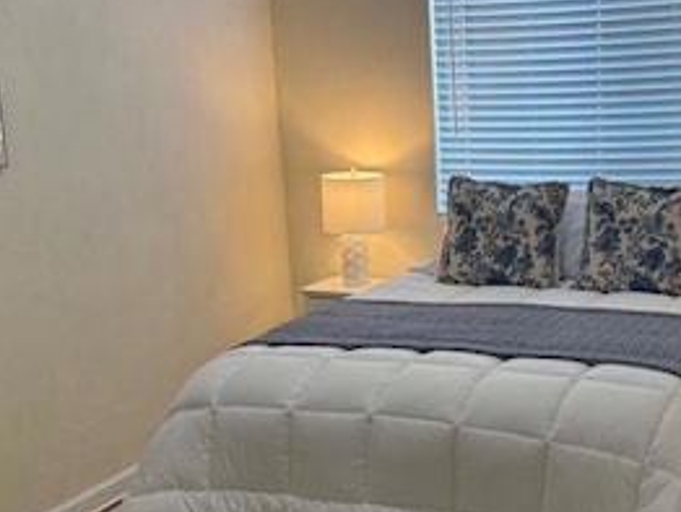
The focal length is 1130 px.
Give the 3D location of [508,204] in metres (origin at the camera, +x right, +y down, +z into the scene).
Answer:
(0.64, -0.20, 4.29)

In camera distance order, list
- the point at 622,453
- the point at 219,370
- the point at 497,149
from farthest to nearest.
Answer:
1. the point at 497,149
2. the point at 219,370
3. the point at 622,453

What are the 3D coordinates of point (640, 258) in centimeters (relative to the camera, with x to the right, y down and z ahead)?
(107, 1, 395)

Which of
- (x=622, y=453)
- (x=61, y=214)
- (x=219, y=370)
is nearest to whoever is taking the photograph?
(x=622, y=453)

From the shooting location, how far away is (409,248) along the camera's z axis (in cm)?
511

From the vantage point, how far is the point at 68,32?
161 inches

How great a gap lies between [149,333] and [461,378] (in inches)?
72.3

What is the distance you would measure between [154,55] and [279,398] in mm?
1921

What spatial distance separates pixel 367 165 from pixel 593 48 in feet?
3.75

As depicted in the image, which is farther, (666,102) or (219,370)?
(666,102)

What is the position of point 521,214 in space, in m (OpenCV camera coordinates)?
(0.69, -0.16, 4.25)

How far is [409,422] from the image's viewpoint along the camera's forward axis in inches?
113

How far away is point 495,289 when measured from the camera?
414 cm

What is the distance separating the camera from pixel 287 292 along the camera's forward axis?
17.6 feet

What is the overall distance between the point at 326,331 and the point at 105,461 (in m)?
1.21

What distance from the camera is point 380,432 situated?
2904 mm

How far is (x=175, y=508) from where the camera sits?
10.2ft

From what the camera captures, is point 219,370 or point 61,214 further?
point 61,214

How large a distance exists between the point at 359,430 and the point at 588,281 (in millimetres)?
1435

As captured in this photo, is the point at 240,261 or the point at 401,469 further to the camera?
the point at 240,261

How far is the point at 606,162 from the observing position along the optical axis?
4650 millimetres

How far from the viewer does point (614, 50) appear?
4.56 m

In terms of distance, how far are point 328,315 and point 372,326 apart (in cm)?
24
